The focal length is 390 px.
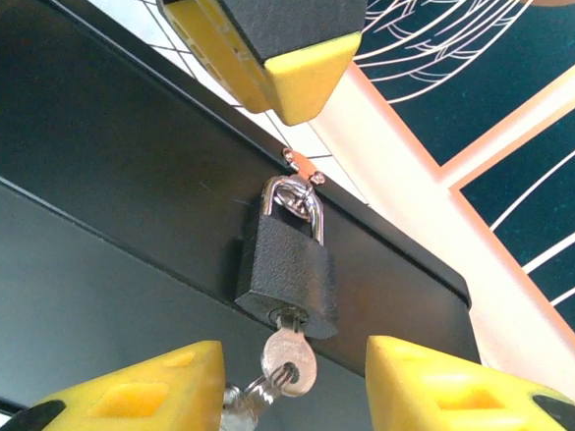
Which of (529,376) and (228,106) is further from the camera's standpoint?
(529,376)

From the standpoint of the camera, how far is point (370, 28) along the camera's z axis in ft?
2.008

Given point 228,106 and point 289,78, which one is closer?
point 289,78

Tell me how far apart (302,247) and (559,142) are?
0.530 meters

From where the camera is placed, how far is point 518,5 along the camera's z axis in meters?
0.504

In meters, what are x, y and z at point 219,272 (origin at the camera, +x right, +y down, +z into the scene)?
(-0.019, 0.016, 0.111)

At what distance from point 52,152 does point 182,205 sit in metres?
0.036

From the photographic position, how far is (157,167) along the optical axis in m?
0.119

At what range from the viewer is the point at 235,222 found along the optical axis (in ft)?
0.410

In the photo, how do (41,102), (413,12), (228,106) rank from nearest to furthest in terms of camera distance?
(41,102)
(228,106)
(413,12)

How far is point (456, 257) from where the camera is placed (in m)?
0.592

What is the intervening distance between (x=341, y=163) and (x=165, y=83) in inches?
20.62

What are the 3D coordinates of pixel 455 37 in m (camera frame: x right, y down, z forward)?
(0.239, -0.253, 0.549)

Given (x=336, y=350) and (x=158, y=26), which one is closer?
(x=336, y=350)

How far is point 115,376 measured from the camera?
7.2 centimetres

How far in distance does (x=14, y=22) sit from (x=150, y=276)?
8.8 cm

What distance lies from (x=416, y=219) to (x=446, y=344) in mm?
472

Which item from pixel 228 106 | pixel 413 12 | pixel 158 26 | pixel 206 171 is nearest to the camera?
pixel 206 171

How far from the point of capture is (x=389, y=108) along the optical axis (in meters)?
0.615

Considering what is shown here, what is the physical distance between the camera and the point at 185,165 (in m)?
0.126

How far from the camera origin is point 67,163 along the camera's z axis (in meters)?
0.101

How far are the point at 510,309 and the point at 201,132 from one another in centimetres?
57.7

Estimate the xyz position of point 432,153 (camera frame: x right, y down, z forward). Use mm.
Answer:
(221, -94, 589)
